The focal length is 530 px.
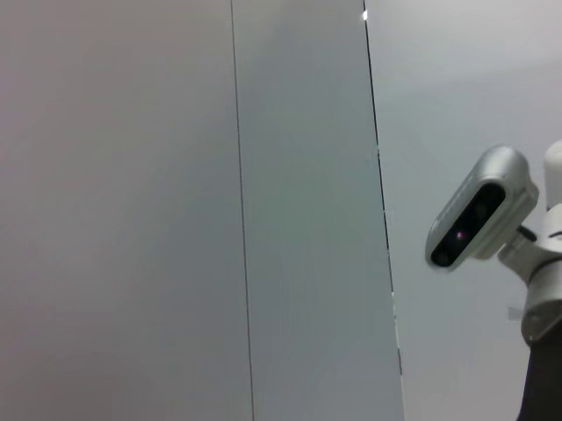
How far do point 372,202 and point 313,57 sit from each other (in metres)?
0.268

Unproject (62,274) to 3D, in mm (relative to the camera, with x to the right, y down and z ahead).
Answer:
(-190, 56, 483)

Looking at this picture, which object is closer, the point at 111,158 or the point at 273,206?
the point at 111,158

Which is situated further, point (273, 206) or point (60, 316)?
point (273, 206)

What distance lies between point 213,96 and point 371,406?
1.781 feet

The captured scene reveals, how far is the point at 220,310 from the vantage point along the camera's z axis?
24.89 inches

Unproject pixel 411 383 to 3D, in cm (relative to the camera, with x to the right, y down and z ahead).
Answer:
(23.5, 29.6, 93.2)

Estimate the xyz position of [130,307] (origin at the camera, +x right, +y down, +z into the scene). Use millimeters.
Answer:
(-144, 94, 534)

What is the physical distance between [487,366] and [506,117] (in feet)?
1.299

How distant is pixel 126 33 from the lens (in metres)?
0.585

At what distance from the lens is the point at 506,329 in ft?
2.779

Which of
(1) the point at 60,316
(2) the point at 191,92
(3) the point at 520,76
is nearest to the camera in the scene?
(1) the point at 60,316

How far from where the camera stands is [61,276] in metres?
0.482

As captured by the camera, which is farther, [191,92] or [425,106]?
[425,106]

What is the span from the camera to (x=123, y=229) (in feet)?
1.777

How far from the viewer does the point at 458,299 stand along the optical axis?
2.911ft

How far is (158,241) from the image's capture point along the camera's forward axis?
0.574m

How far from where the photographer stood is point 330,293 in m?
0.815

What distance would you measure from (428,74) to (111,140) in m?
0.581

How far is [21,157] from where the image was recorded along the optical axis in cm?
46.9

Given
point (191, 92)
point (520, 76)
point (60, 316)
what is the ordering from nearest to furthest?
point (60, 316) < point (191, 92) < point (520, 76)

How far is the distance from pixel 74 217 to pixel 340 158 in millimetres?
489

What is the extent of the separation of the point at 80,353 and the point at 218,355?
0.176 meters
